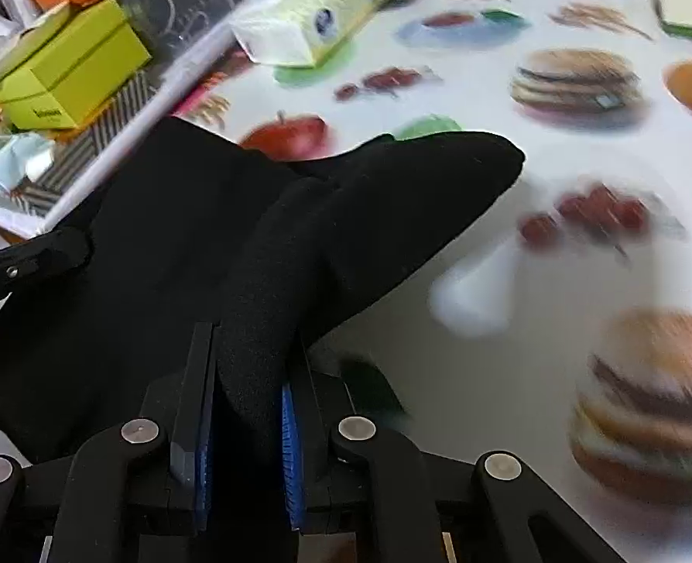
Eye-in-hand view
Relative to the camera, is the surface at (537, 40) farther off than the surface at (452, 173)?
1) Yes 2) No
Answer: 1
At what distance from the camera does the surface at (39, 67) appear?
1) 21 centimetres 2) 41 centimetres 3) 10 centimetres 4) 80 centimetres
Answer: 2
Has the surface at (322, 37) got more than 20 centimetres of space between it and the camera?
1) No 2) Yes
Answer: 2
How far back from the surface at (498, 115) is the surface at (79, 97) along the optical axis?
1) 18 centimetres 2) 10 centimetres 3) 6 centimetres 4) 3 centimetres
Answer: 1
Could you work out the distance between the surface at (79, 97) and the surface at (537, 40)?
1) 32 centimetres 2) 21 centimetres 3) 48 centimetres 4) 14 centimetres
Answer: 3
From this vantage point, how far off is the surface at (344, 557)?
1) 16 centimetres 2) 9 centimetres
Answer: 1
